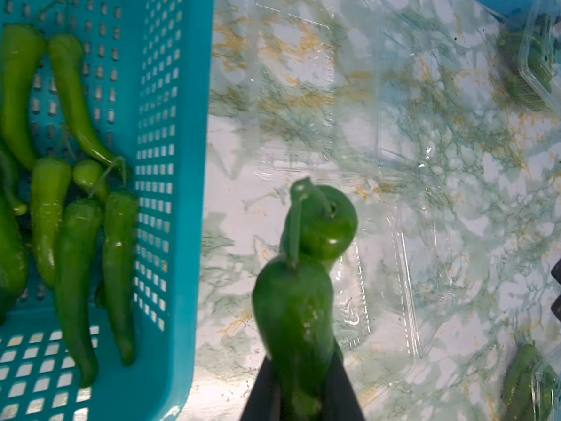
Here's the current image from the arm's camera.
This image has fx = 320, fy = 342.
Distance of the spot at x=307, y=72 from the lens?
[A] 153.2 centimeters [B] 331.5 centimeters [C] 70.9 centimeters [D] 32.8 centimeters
D
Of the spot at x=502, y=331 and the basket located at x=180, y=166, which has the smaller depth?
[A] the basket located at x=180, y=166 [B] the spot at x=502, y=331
A
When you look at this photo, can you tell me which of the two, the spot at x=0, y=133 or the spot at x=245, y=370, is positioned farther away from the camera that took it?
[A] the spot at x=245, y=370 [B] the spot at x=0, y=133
A
